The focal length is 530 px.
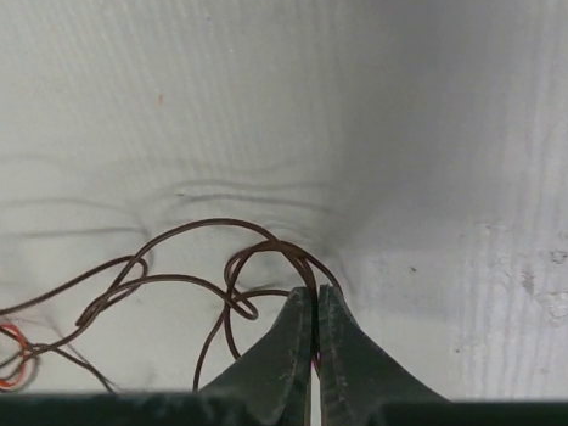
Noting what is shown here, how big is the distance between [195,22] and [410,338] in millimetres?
116

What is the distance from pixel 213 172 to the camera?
0.513 ft

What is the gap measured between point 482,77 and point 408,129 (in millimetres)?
22

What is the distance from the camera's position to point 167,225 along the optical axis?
0.568 ft

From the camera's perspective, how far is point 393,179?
14.1 cm

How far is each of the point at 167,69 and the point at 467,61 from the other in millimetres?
76

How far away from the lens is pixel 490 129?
12.5 centimetres

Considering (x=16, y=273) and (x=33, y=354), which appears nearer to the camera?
(x=16, y=273)

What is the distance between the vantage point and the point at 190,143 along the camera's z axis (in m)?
0.153

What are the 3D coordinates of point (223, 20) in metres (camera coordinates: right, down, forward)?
(-0.014, -0.047, 0.130)

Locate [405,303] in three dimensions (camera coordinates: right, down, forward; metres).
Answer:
(0.039, 0.029, 0.163)

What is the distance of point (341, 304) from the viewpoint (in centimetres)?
12.2

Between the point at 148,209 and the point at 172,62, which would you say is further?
the point at 148,209

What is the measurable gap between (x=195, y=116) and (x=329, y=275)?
0.206ft

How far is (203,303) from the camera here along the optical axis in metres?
0.190

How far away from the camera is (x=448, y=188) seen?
0.137 m

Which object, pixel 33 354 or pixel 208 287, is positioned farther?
pixel 33 354
